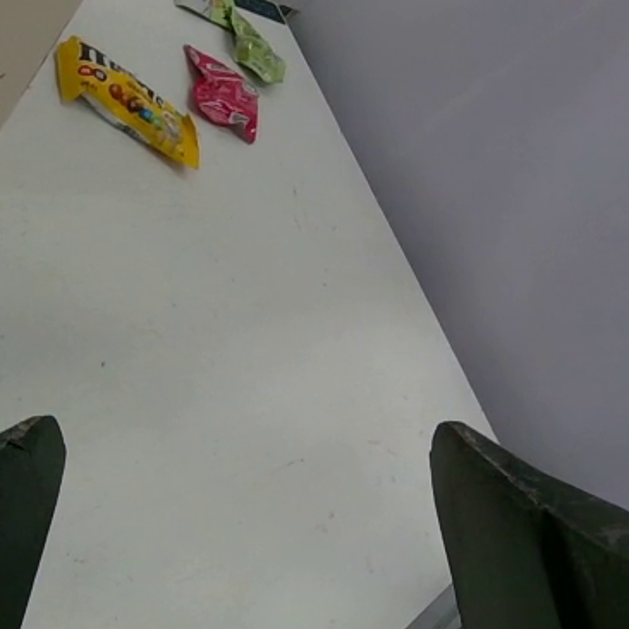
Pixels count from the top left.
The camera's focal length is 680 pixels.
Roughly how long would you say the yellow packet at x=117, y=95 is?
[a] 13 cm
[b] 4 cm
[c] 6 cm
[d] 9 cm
[a]
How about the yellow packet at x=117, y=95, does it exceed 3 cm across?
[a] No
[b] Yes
[b]
